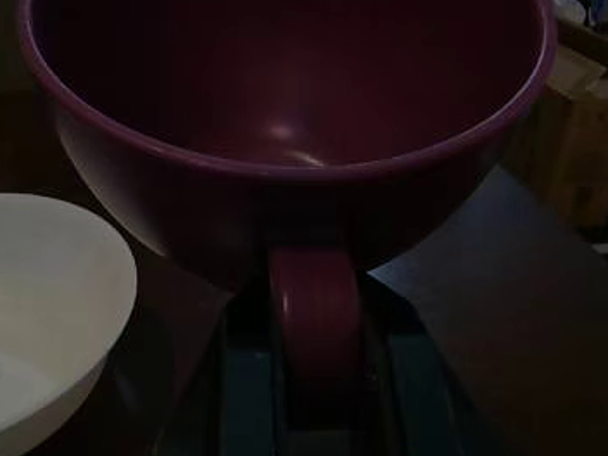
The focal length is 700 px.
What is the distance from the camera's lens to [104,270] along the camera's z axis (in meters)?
0.299

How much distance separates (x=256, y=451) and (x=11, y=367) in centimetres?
26.1

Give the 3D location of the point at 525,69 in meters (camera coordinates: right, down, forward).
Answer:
(0.035, -0.025, 0.115)

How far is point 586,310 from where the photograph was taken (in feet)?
1.174

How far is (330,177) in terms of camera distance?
8.5 centimetres

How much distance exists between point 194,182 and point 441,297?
0.936 ft

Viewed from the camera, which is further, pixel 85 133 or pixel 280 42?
pixel 280 42

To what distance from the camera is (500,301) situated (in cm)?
35.8

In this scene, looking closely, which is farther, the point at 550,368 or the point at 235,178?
the point at 550,368

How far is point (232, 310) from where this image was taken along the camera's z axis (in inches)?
3.56

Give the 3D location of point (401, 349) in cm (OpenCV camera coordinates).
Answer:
(1.1, 1.4, 8.5)

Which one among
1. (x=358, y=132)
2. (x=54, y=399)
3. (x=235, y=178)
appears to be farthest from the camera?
(x=54, y=399)

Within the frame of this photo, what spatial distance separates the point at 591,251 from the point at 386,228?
0.332 m

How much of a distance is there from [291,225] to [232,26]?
0.087 metres

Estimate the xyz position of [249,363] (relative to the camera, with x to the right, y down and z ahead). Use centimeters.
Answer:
(-0.6, 1.6, 8.2)

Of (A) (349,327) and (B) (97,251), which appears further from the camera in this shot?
(B) (97,251)

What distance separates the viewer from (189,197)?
91mm

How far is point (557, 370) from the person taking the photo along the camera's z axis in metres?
0.322

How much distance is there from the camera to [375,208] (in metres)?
0.093

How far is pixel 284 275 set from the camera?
9.1 centimetres

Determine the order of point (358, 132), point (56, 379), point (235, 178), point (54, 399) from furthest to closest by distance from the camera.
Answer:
point (56, 379), point (54, 399), point (358, 132), point (235, 178)

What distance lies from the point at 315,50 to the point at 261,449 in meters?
0.117

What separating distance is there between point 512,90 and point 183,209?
0.060 m
